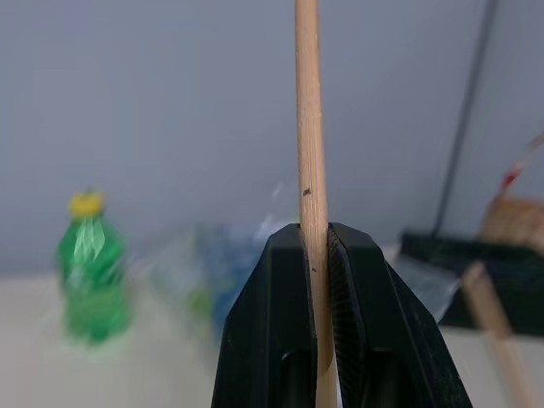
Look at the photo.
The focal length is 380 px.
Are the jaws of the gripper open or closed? Closed around a wooden stick.
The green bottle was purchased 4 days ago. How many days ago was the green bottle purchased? 4 days ago.
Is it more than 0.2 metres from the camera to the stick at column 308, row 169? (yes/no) No
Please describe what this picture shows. A black gripper holds an upright wooden stick in front of a pale surface, on which a green bottle with a yellow cap, some clear plastic and other indistinct items stand against a grey background.
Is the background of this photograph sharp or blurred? The background is blurred.
